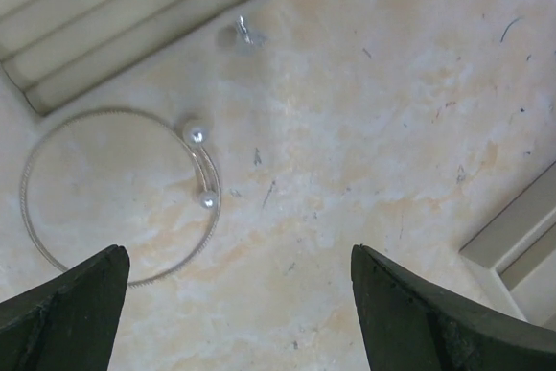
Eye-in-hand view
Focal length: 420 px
Query: gripper goes 5 cm forward, fingertips past the split tray @ [539, 197]? (yes/no)
Result: No
Query: Relative position in the image: is the split tray @ [539, 197] right or left of the ridged tray @ [112, 11]?
Result: Right
Query: in the picture, is the split tray @ [539, 197] down or up relative to the ridged tray @ [112, 11]?
Result: Down
Query: Depth from the camera, the ridged tray @ [112, 11] as reference: is the split tray @ [539, 197] closer or farther?
Result: Farther
